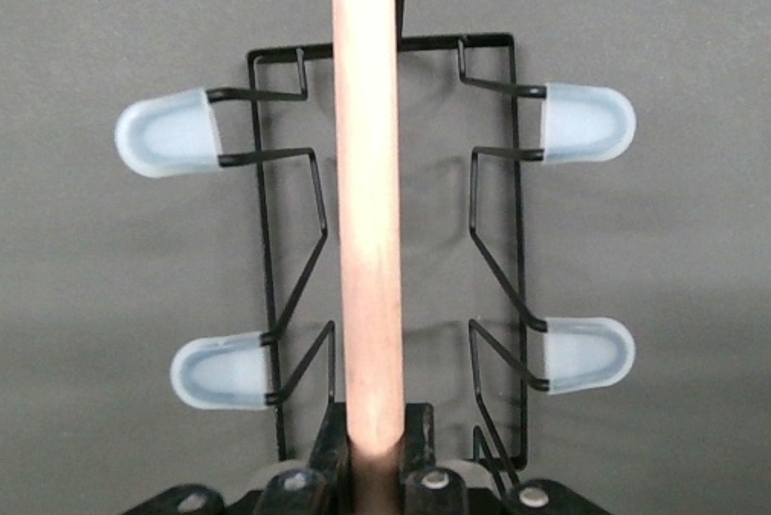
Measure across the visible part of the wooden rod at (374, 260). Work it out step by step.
Actual size ~ 1.3 cm
Opposite edges: (341, 261), (399, 260)
Size in pixels = sqrt((399 - 341)**2 + (261 - 260)**2) = 58 px
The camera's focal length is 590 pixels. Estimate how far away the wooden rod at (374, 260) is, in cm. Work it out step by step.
Distance from the camera = focal length * actual size / size in pixels = 590 * 1.3 / 58 = 13.2 cm
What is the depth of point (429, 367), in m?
0.32
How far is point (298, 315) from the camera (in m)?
0.32
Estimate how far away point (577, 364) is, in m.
0.16
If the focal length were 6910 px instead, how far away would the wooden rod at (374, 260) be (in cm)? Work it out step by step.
Distance from the camera = focal length * actual size / size in pixels = 6910 * 1.3 / 58 = 154.9 cm
